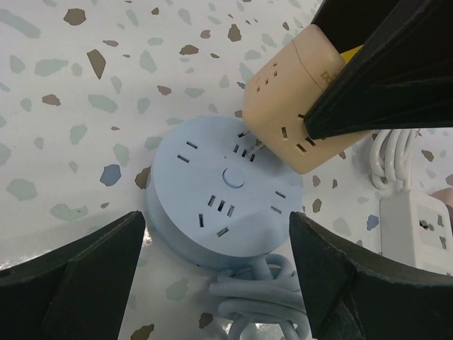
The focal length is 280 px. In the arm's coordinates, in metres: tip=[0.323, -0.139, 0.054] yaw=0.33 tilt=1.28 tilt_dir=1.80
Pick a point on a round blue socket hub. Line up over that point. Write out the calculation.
Round blue socket hub: at (221, 202)
Where the gripper would land: (212, 220)
Gap right in the picture ≈ 0.006 m
Gap up in the picture ≈ 0.012 m
Picture right, in the arm's axes = (cos(yaw), sin(yaw)) = (cos(0.33), sin(0.33)) = (0.946, 0.324)
Picture up, in the arm's axes = (-sin(yaw), cos(yaw)) = (-0.324, 0.946)
Move = gap right * picture right + gap up * picture up = 0.006 * (0.946, 0.324) + 0.012 * (-0.324, 0.946) = (0.002, 0.013) m
Target = tip + move = (0.323, -0.139) + (0.002, 0.013) = (0.325, -0.126) m
Distance to move = sqrt(0.002^2 + 0.013^2) = 0.013 m
Already lined up (within 0.02 m)? 0.013 < 0.02, so yes
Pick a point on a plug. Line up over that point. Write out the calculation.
Plug: at (282, 92)
Where the gripper would land: (212, 220)
Gap right in the picture ≈ 0.020 m
Gap up in the picture ≈ 0.055 m
Picture right, in the arm's axes = (cos(yaw), sin(yaw)) = (cos(0.33), sin(0.33)) = (0.946, 0.324)
Picture up, in the arm's axes = (-sin(yaw), cos(yaw)) = (-0.324, 0.946)
Move = gap right * picture right + gap up * picture up = 0.020 * (0.946, 0.324) + 0.055 * (-0.324, 0.946) = (0.001, 0.059) m
Target = tip + move = (0.323, -0.139) + (0.001, 0.059) = (0.324, -0.080) m
Distance to move = sqrt(0.001^2 + 0.059^2) = 0.059 m
Already lined up (within 0.02 m)? 0.059 >= 0.02, so no
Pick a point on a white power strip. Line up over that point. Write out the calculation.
White power strip: at (415, 228)
Where the gripper would land: (212, 220)
Gap right in the picture ≈ 0.177 m
Gap up in the picture ≈ 0.011 m, ignoring height (the point only appears below the landing spot because of the viewpoint)
Picture right, in the arm's axes = (cos(yaw), sin(yaw)) = (cos(0.33), sin(0.33)) = (0.946, 0.324)
Picture up, in the arm's axes = (-sin(yaw), cos(yaw)) = (-0.324, 0.946)
Move = gap right * picture right + gap up * picture up = 0.177 * (0.946, 0.324) + 0.011 * (-0.324, 0.946) = (0.164, 0.068) m
Target = tip + move = (0.323, -0.139) + (0.164, 0.068) = (0.487, -0.071) m
Distance to move = sqrt(0.164^2 + 0.068^2) = 0.178 m
Already lined up (within 0.02 m)? 0.178 >= 0.02, so no
